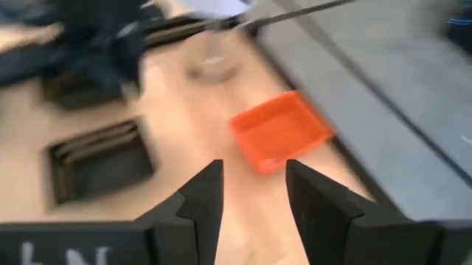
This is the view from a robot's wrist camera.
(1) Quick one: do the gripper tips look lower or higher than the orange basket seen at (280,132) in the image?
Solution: lower
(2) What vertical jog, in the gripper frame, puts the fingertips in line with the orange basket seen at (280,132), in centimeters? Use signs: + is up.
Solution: -11.7
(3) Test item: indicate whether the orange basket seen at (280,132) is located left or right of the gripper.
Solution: right
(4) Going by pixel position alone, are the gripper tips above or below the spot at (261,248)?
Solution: above
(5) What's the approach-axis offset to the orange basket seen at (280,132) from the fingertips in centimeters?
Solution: 36.7
